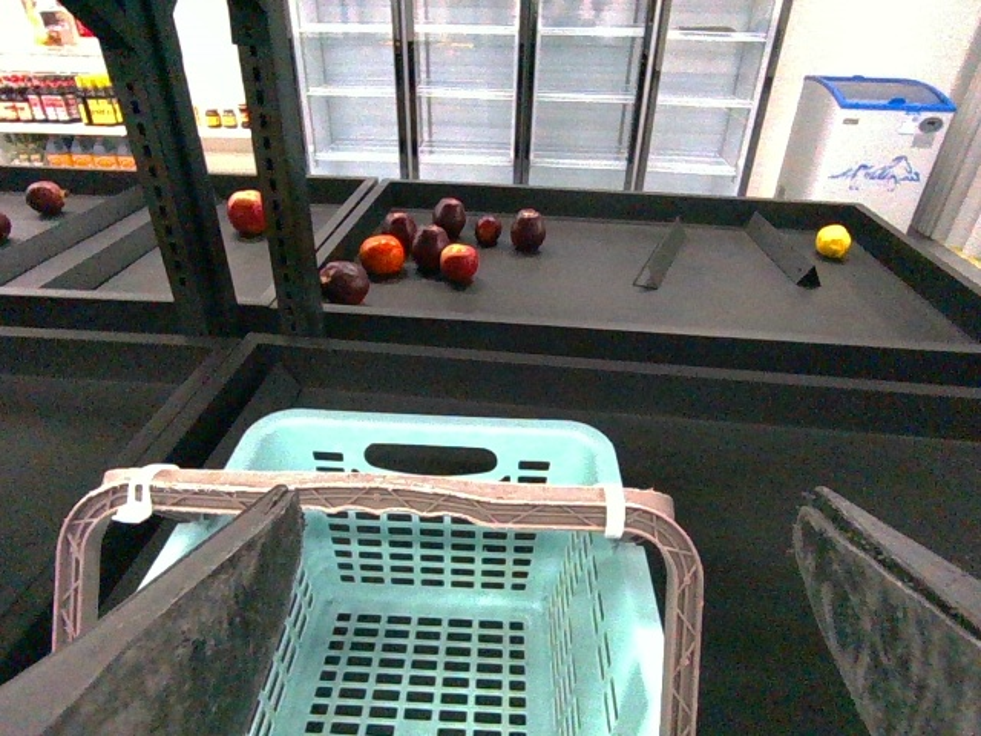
### The handle at x=385, y=500, left of the hand or right of it?
left

### gripper pushed 100 millimeters where it points... still short of the handle at x=385, y=500? (Y/N)
Y

